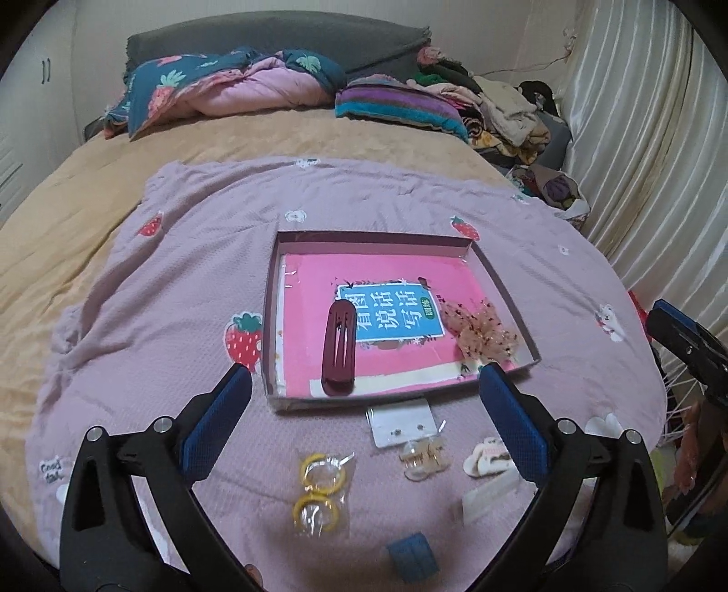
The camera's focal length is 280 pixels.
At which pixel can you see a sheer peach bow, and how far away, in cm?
(482, 333), 31.2cm

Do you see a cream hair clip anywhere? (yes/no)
Yes

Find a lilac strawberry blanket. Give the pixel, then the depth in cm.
(159, 292), 28.2cm

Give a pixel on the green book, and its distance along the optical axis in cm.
Can't see any green book

